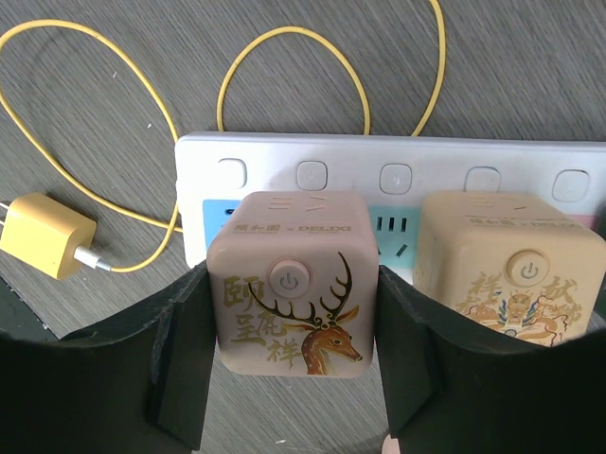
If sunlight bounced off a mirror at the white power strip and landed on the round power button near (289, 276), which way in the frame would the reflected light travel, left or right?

left

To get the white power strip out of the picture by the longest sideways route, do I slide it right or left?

left

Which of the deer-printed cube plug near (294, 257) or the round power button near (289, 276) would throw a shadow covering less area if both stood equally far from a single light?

the round power button

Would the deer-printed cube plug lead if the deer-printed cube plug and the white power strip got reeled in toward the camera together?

yes

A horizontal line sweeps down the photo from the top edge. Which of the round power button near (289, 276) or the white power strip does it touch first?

the white power strip

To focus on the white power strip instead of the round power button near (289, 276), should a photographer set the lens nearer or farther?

farther

